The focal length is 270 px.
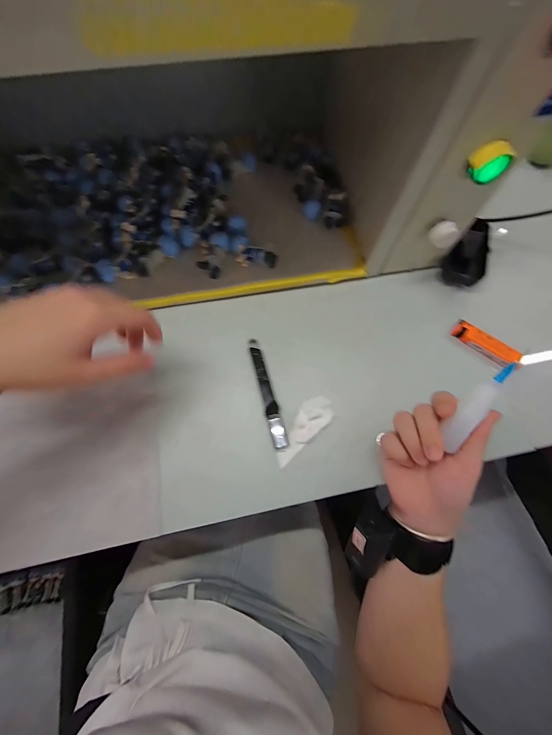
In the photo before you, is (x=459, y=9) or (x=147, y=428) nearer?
(x=459, y=9)

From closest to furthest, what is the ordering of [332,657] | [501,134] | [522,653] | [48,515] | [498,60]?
1. [498,60]
2. [501,134]
3. [48,515]
4. [332,657]
5. [522,653]

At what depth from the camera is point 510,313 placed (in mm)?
577

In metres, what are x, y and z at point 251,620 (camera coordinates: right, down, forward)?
(-0.032, 0.321, 0.339)

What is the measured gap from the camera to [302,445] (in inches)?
11.24

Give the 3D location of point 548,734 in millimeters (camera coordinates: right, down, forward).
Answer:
(507, 682, 496)

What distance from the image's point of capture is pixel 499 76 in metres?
0.18

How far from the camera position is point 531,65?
181 millimetres

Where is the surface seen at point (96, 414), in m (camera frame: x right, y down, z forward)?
(-0.196, 0.051, 0.291)

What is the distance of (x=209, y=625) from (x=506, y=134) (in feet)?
1.92

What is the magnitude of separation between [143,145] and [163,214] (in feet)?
0.53

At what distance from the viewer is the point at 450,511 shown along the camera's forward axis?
23.6 centimetres

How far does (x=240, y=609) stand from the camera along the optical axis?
13.62 inches

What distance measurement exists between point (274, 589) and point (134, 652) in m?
0.17

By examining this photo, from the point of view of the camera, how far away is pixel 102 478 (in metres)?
0.28

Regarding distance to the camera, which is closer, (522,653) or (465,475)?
(465,475)

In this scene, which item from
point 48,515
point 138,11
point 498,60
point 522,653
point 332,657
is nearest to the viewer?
point 138,11

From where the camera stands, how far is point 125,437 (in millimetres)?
288

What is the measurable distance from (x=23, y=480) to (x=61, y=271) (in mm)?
242

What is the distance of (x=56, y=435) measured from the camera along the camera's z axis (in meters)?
0.28

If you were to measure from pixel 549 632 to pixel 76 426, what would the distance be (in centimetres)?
93.4

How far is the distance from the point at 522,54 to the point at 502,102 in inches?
1.05

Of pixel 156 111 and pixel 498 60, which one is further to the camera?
pixel 156 111
